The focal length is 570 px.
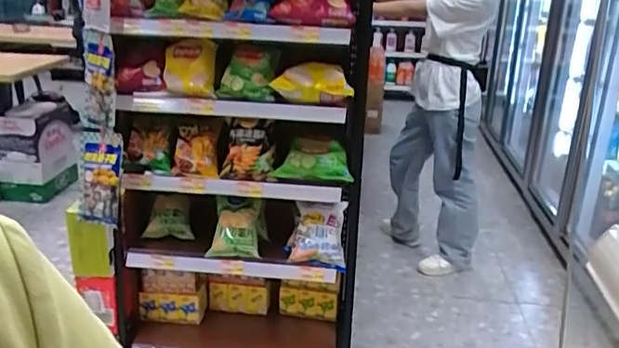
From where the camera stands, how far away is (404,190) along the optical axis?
2.630 metres

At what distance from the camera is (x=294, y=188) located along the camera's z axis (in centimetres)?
159.8

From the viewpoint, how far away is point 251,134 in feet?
5.228

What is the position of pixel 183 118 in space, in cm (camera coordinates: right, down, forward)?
(-36.6, -16.1, 165.7)

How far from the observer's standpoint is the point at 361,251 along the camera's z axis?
2.623m

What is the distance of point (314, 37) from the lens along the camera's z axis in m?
1.647

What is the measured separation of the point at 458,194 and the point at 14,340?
2297mm

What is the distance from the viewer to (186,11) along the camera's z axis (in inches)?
61.87

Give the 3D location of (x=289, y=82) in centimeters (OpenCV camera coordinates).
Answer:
(-5.3, -24.4, 152.1)

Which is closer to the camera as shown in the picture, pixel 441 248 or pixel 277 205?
pixel 277 205

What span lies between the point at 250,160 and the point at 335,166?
0.792ft

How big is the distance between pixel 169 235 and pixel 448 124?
125.7cm

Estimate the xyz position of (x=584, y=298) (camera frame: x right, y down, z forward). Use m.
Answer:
(0.985, 0.445, 2.046)

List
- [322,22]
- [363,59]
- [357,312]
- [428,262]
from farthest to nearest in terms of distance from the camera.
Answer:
[428,262], [357,312], [363,59], [322,22]

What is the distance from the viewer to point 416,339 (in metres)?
2.106

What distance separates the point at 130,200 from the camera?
1.834 meters

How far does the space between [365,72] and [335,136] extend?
26.2cm

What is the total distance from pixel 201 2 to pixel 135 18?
18.4 centimetres

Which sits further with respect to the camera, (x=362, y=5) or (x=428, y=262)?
(x=428, y=262)

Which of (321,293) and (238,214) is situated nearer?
(238,214)

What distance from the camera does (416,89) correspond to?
2.726 meters

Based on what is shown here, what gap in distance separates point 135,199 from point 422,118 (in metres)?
1.343

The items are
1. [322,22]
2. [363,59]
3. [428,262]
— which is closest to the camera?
[322,22]
